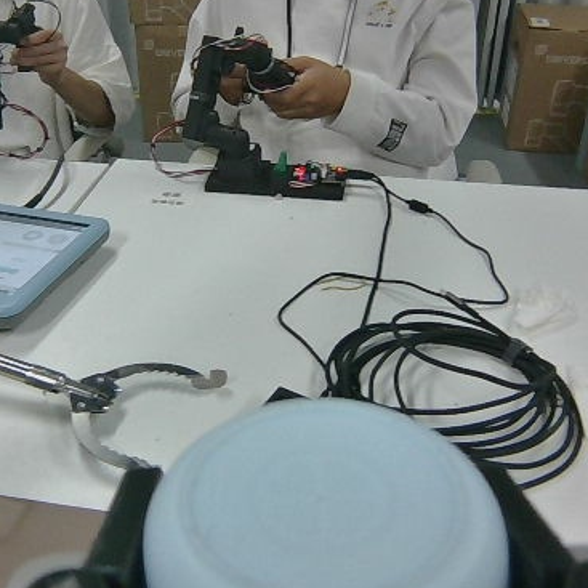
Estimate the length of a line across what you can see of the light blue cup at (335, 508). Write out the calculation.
Physical size ≈ 5.8 cm
Opposite edges: (149, 508), (499, 508)
Apparent size = 499 - 149 = 350 px
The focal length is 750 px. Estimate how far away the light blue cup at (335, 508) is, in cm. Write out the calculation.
Distance from the camera = focal length * physical size / apparent size = 750 * 5.8 / 350 = 12.4 cm
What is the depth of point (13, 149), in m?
1.209
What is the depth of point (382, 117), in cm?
125.4
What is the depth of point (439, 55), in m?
1.341
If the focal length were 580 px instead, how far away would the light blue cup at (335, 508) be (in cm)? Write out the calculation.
Distance from the camera = focal length * physical size / apparent size = 580 * 5.8 / 350 = 9.6 cm
